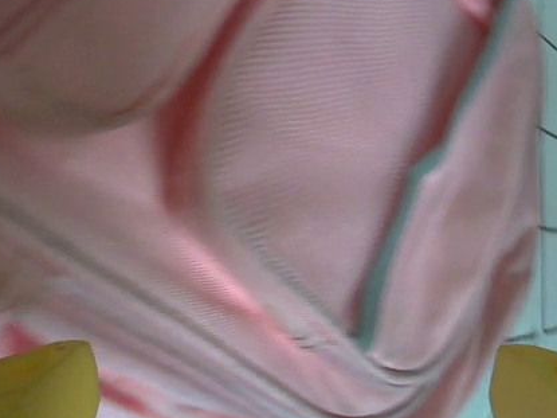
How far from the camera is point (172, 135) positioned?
0.466 feet

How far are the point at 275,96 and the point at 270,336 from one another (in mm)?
73

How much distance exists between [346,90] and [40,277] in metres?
0.119

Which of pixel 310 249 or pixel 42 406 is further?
pixel 310 249

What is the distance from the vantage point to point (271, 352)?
0.528 ft

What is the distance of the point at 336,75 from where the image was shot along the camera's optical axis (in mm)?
184

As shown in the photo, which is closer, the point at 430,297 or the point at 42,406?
the point at 42,406

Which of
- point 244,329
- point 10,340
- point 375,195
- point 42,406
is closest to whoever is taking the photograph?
point 42,406

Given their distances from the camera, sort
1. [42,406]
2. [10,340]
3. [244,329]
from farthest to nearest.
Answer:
[244,329] → [10,340] → [42,406]

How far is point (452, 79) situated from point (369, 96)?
59mm

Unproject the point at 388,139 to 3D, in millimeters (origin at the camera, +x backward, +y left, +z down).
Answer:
(-206, -43, -27)

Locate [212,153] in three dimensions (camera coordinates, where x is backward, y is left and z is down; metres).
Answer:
(-0.144, 0.018, -0.015)

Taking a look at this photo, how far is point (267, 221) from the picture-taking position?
157mm

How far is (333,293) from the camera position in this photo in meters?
0.174

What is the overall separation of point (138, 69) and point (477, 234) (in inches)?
6.45

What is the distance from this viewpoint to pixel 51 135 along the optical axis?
0.116 m

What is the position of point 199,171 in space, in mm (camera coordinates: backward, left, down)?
(-141, 21, -10)

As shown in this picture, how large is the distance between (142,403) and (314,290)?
5.9 centimetres

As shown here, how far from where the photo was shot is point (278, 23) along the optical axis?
6.41 inches

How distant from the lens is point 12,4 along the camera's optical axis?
0.109 m

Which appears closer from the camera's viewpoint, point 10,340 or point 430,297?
point 10,340

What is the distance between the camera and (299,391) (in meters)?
0.172

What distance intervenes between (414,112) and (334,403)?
0.117 m
